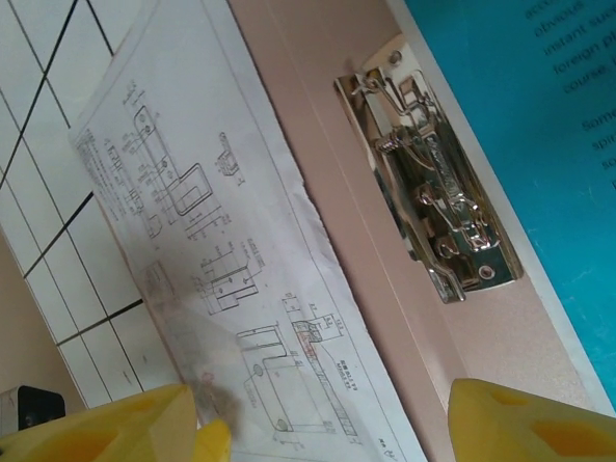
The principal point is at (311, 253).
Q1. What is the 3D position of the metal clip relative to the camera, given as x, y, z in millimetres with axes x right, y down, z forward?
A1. 47, -24, 159

